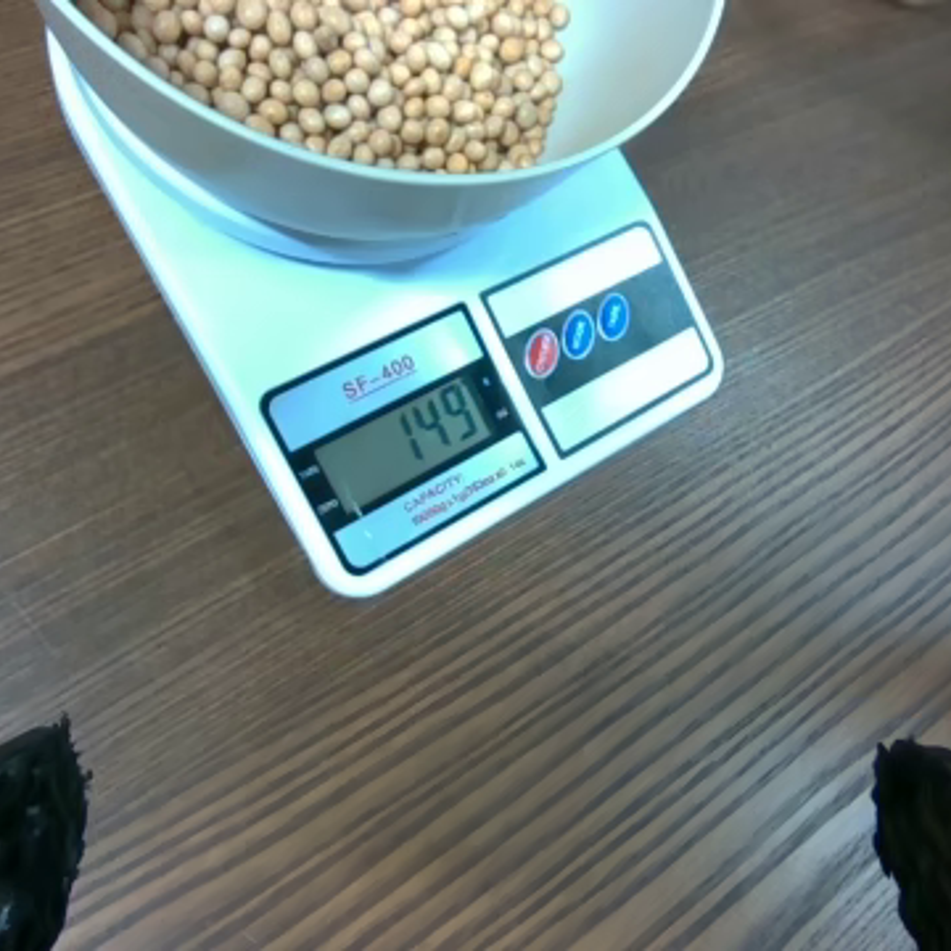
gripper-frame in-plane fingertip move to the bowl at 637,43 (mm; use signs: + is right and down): 36, -76
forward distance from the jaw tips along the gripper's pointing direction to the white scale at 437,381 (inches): 6
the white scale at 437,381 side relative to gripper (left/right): left
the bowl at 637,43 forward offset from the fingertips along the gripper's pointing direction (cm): 18
